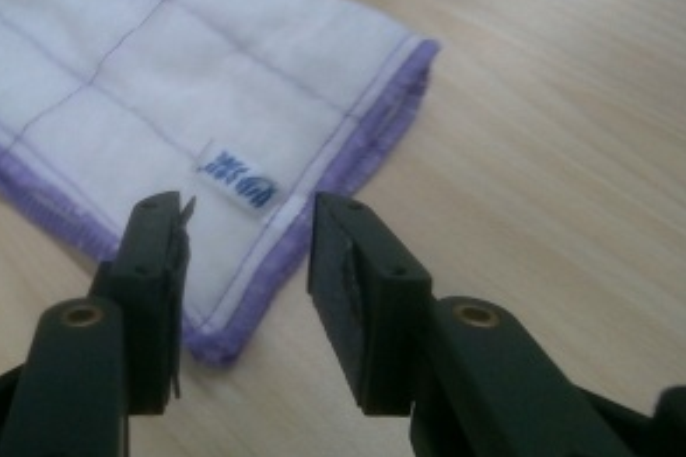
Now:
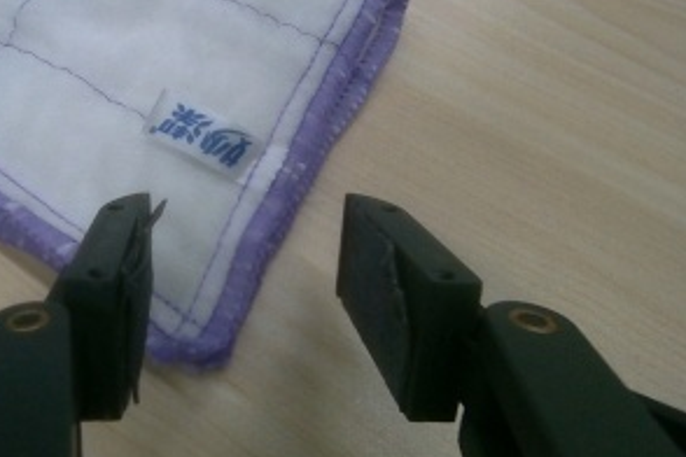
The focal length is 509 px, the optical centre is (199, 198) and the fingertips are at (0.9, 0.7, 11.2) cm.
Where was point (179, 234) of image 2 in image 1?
[209, 255]
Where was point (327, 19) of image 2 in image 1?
[354, 97]
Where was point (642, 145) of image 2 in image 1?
[615, 237]
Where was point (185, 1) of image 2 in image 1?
[238, 67]
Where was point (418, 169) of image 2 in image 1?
[416, 232]
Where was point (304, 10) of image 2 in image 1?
[335, 87]
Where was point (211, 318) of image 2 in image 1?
[225, 327]
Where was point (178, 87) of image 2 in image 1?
[224, 137]
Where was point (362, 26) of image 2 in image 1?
[382, 107]
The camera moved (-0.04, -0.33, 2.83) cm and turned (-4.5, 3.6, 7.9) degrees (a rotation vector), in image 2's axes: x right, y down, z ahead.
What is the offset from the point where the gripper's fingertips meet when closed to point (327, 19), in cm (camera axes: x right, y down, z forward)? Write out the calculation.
In image 1: (354, 97)
Lens distortion: small
Without the rotation = (354, 97) rotated by (4.5, -3.6, -7.9) degrees = (304, 38)
Shift in x = 304 - 327 = -23 px
Pixels from centre = 304 - 199 = 105 px
Depth = (focal length · move right - pixels from centre · move ahead) / shift = (509 · (-0.04) - 105 · 2.83) / (-23) = (-20.36 - 297.15) / (-23) = -317.51 / (-23) = 13.8 cm
Right of the camera = (x - centre x) · depth / focal length = (327 - 199) · 13.8 / 509 = 3.5 cm
Down from the camera = (y - centre y) · depth / focal length = (19 - 198) · 13.8 / 509 = -4.9 cm
From the fingertips = (right, down, depth) - fingertips = (3.5, -4.9, 13.8) - (0.9, 0.7, 11.2) = (2.6, -5.6, 2.6) cm
Would the fingertips close on that exact spot? no
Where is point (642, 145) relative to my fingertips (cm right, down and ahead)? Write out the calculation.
In image 1: (615, 237)
Lens distortion: small
Without the rotation = (615, 237) rotated by (4.5, -3.6, -7.9) degrees = (563, 143)
Shift in x = 563 - 642 = -79 px
Pixels from centre = 563 - 199 = 364 px
Depth = (focal length · move right - pixels from centre · move ahead) / shift = (509 · (-0.04) - 364 · 2.83) / (-79) = (-20.36 - 1030.12) / (-79) = -1050.48 / (-79) = 13.3 cm
Right of the camera = (x - centre x) · depth / focal length = (642 - 199) · 13.3 / 509 = 11.6 cm
Down from the camera = (y - centre y) · depth / focal length = (145 - 198) · 13.3 / 509 = -1.4 cm
From the fingertips = (right, down, depth) - fingertips = (11.6, -1.4, 13.3) - (0.9, 0.7, 11.2) = (10.7, -2.1, 2.1) cm
Would the fingertips close on that exact spot? no
